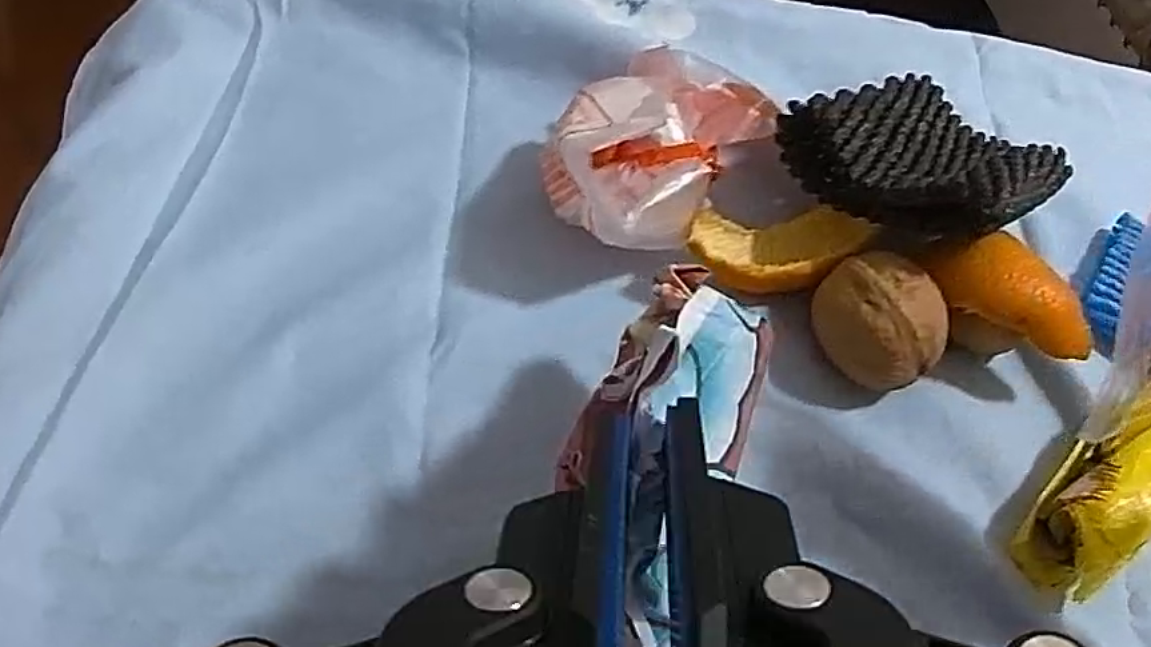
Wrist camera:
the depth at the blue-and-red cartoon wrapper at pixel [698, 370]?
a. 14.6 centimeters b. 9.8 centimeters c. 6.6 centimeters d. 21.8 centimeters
a.
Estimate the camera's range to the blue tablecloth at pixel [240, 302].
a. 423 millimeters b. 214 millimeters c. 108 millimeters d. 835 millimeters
b.
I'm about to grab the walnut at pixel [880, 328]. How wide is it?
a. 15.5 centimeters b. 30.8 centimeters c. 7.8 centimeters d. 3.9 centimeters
d.
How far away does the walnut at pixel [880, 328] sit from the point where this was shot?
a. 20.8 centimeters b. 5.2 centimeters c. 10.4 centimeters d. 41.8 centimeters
a.
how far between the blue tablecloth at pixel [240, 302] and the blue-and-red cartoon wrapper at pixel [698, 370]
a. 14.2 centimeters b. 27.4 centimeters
a.
